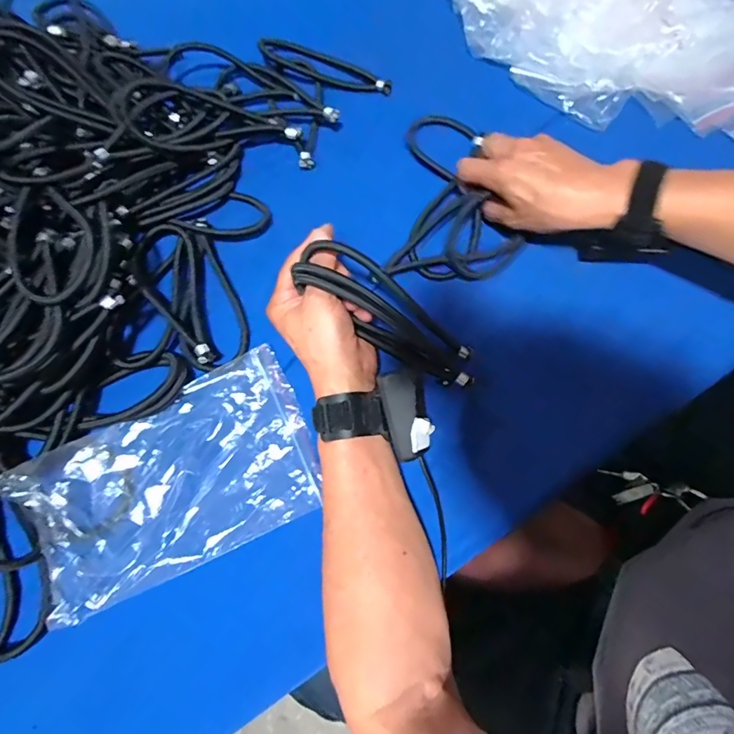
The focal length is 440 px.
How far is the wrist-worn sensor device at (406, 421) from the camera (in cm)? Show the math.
Edges: (393, 371), (418, 457)
True size ≈ 6.9 cm
Apparent size = sqrt((418 - 393)^2 + (457 - 371)^2) = 90 px
Distance = focal length * true size / apparent size = 440 * 6.9 / 90 = 33.7 cm
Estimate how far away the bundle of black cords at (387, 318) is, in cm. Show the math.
Edges: (302, 253), (472, 382)
True size ≈ 17.9 cm
Apparent size = sqrt((472 - 302)^2 + (382 - 253)^2) = 213 px
Distance = focal length * true size / apparent size = 440 * 17.9 / 213 = 37.0 cm
